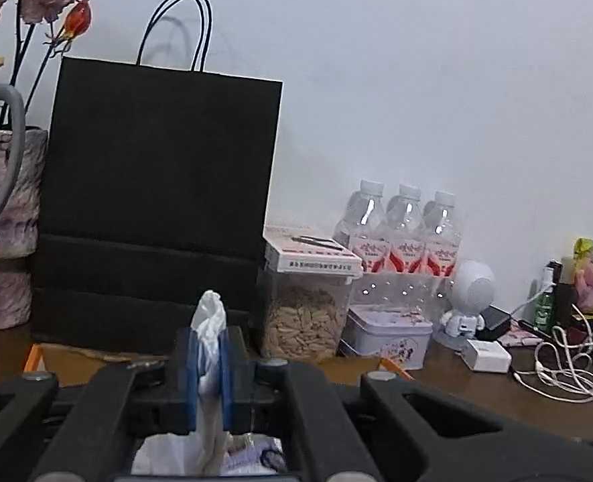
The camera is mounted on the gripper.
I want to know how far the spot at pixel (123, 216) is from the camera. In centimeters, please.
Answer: about 52.3 centimeters
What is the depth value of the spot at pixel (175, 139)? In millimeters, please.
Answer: about 522 millimeters
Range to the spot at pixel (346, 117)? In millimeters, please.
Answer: about 679 millimeters
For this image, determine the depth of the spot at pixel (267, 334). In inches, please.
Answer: about 23.2 inches
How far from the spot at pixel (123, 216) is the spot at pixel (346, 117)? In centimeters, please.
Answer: about 33.6 centimeters
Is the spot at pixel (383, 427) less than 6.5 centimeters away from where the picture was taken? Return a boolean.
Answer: false
